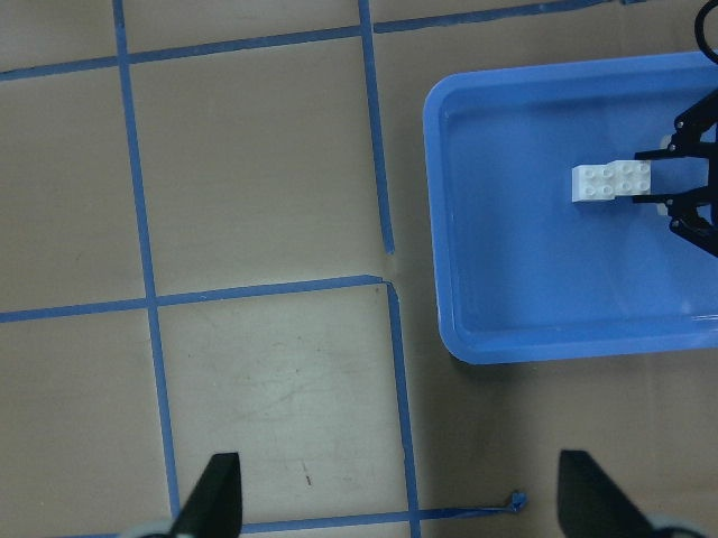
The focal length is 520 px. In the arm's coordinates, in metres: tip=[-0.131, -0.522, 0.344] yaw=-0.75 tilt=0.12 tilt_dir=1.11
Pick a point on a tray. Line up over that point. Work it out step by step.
Tray: pixel (546, 277)
Going straight down, the gripper lands at: (390, 329)
Gap right in the picture ≈ 0.151 m
Gap up in the picture ≈ 0.048 m
Picture right, in the arm's axes = (cos(yaw), sin(yaw)) = (cos(-0.75), sin(-0.75)) = (0.732, -0.682)
Picture up, in the arm's axes = (-sin(yaw), cos(yaw)) = (0.682, 0.732)
Move = gap right × picture right + gap up × picture up = 0.151 × (0.732, -0.682) + 0.048 × (0.682, 0.732) = (0.143, -0.068) m
Goal = tip + move = (-0.131, -0.522) + (0.143, -0.068) = (0.012, -0.590) m
Distance to move = √(0.143² + (-0.068)²) = 0.158 m
Lined up already (within 0.02 m)? 0.158 ≥ 0.02, so no
